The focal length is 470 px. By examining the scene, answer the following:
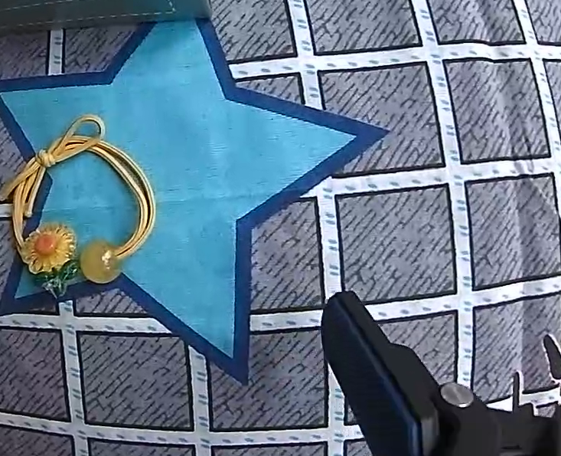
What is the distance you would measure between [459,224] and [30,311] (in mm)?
144

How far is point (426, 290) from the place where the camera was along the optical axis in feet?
0.470

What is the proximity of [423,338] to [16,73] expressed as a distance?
166mm

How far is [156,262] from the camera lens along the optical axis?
14.3 centimetres

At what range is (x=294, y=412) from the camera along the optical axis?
0.468ft

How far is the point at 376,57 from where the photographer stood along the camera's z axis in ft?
0.474

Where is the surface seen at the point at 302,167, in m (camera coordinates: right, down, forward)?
(0.007, -0.018, 0.144)

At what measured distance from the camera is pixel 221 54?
144mm

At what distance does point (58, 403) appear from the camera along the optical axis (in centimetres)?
14.2

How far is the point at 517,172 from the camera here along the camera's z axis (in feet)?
0.473

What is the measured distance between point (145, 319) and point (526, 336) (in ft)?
0.421

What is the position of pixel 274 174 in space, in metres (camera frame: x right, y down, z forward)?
(-0.002, -0.016, 0.143)

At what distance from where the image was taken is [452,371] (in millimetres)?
143

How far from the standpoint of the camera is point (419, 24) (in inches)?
5.64

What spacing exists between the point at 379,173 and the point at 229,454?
3.96 inches

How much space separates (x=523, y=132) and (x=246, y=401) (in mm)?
126

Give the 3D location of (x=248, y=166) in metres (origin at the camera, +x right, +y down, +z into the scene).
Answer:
(-0.010, -0.019, 0.143)
